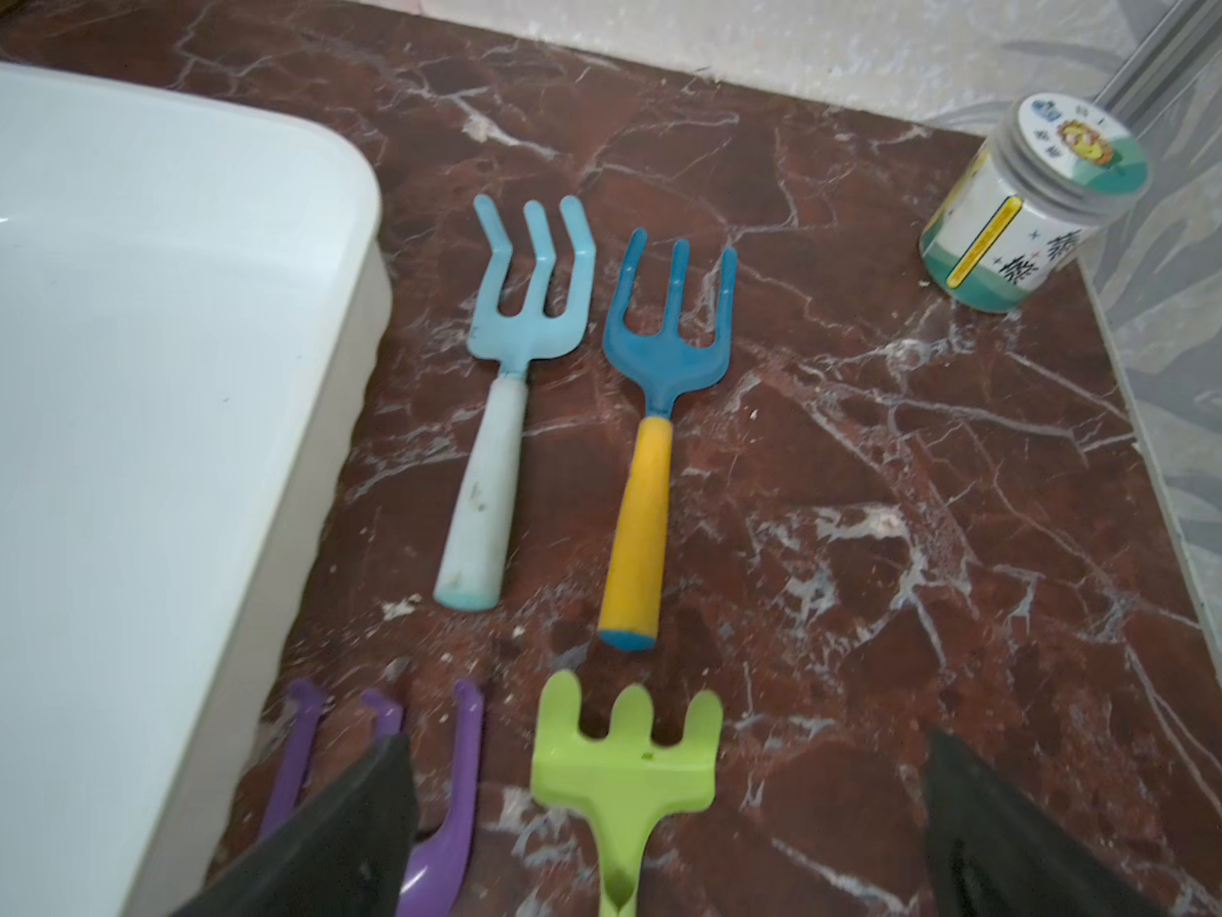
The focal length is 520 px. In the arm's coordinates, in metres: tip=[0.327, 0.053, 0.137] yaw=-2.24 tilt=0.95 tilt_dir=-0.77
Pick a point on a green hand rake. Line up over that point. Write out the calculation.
Green hand rake: pixel (625, 763)
Where the gripper would land: (624, 751)
Offset right in the image ≈ 0.000 m
Offset up in the image ≈ -0.004 m
Image right, in the arm's axes = (cos(yaw), sin(yaw)) = (cos(-2.24), sin(-2.24)) = (-0.620, -0.784)
Image up, in the arm's axes = (-sin(yaw), cos(yaw)) = (0.784, -0.620)
Move = offset right · image right + offset up · image up = 0.000 · (-0.620, -0.784) + (-0.004) · (0.784, -0.620) = (-0.003, 0.002) m
Target = tip + move = (0.327, 0.053) + (-0.003, 0.002) = (0.324, 0.055) m
Distance to move = √((-0.003)² + 0.002²) = 0.004 m
Lined up already (within 0.02 m)? 0.004 < 0.02, so yes
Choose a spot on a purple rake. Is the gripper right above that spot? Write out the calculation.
Purple rake: pixel (467, 772)
Where the gripper would land: (624, 751)
Offset right in the image ≈ -0.061 m
Offset up in the image ≈ -0.007 m
Image right, in the arm's axes = (cos(yaw), sin(yaw)) = (cos(-2.24), sin(-2.24)) = (-0.620, -0.784)
Image up, in the arm's axes = (-sin(yaw), cos(yaw)) = (0.784, -0.620)
Move = offset right · image right + offset up · image up = -0.061 · (-0.620, -0.784) + (-0.007) · (0.784, -0.620) = (0.032, 0.052) m
Target = tip + move = (0.327, 0.053) + (0.032, 0.052) = (0.359, 0.105) m
Distance to move = √(0.032² + 0.052²) = 0.061 m
Lined up (within 0.02 m)? 0.061 ≥ 0.02, so no
